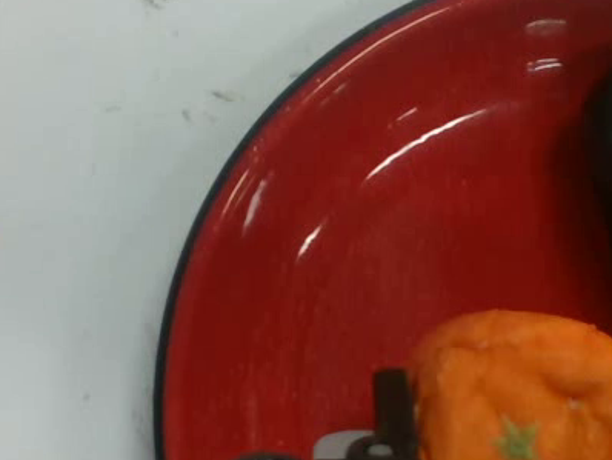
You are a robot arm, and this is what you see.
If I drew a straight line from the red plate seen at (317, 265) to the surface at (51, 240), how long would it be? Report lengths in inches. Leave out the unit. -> 3.6
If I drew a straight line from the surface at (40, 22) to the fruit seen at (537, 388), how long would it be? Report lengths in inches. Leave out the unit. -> 9.3
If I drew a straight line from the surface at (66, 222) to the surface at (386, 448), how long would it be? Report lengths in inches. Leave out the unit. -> 8.0
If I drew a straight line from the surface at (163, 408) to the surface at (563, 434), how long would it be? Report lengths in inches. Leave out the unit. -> 5.1
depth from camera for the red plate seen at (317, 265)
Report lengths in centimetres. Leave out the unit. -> 28.8
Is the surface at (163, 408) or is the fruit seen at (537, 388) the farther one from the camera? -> surface at (163, 408)
